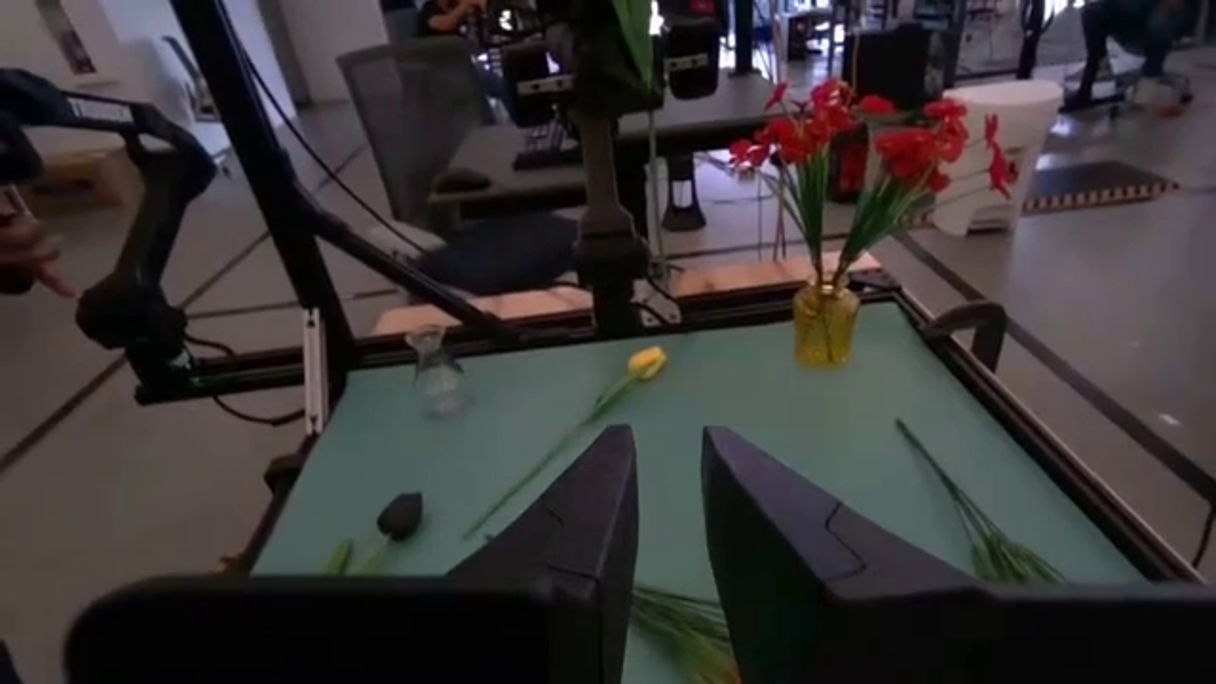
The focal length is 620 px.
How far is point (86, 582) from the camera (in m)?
1.674
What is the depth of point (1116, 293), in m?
2.387
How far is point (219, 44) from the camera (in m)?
0.600
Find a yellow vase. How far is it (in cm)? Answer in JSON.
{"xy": [825, 304], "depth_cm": 69.2}
